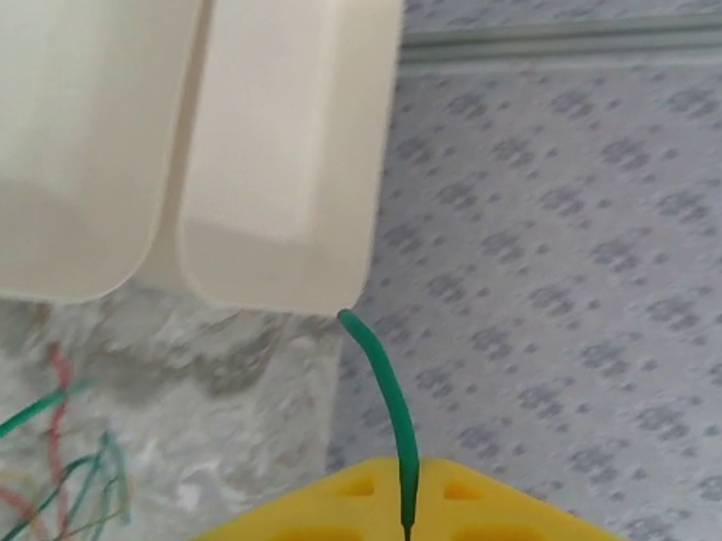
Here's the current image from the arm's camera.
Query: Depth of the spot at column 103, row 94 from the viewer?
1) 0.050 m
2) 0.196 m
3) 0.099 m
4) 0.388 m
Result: 4
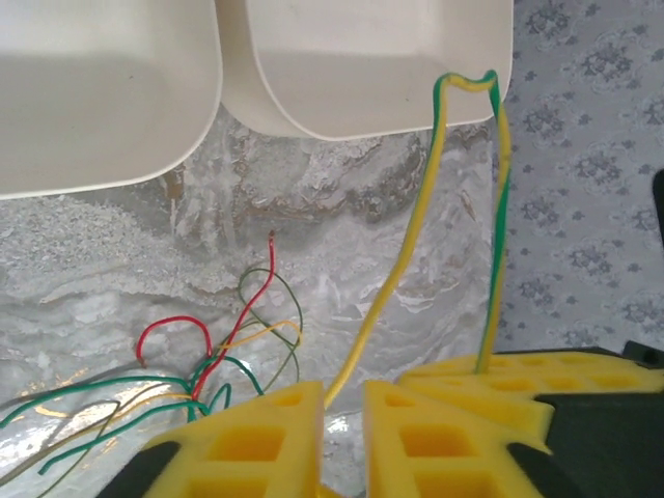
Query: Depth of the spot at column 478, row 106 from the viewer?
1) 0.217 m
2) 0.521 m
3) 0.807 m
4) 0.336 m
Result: 4
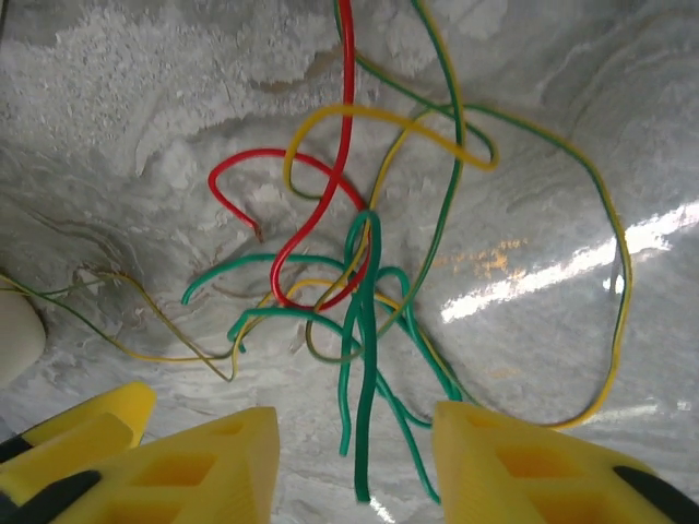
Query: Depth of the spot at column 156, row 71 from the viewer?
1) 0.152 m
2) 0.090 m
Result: 1
